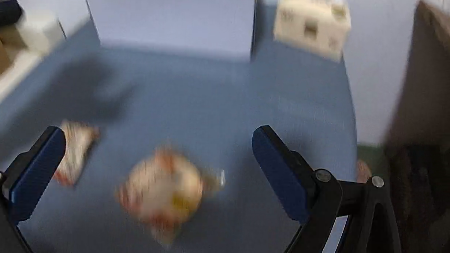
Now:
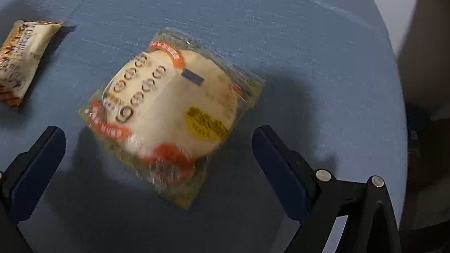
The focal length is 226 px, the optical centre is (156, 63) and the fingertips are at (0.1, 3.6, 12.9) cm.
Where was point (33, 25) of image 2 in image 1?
[77, 126]
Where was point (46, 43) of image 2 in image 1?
[88, 142]
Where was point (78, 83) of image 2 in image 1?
[111, 173]
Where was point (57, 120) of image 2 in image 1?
[98, 196]
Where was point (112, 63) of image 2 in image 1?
[132, 161]
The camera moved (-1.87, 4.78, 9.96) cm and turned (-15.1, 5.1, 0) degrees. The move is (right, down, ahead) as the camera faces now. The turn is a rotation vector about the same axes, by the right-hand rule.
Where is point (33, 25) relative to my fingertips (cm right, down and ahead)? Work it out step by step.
Same point in image 1: (77, 126)
Lens distortion: too large to triangulate
Depth by eye ≈ 16.5 cm
Right of the camera ≈ -10.2 cm
Down from the camera ≈ -3.1 cm
From the fingertips = (right, down, depth) - fingertips = (-10.2, -3.1, 16.5) - (0.1, 3.6, 12.9) = (-10.3, -6.7, 3.6) cm
Would the fingertips close on that exact spot? no
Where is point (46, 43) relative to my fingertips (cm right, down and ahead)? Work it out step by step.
Same point in image 1: (88, 142)
Lens distortion: too large to triangulate
Depth by eye ≈ 16.3 cm
Right of the camera ≈ -8.7 cm
Down from the camera ≈ -1.6 cm
From the fingertips = (right, down, depth) - fingertips = (-8.7, -1.6, 16.3) - (0.1, 3.6, 12.9) = (-8.8, -5.2, 3.4) cm
Would the fingertips close on that exact spot? no
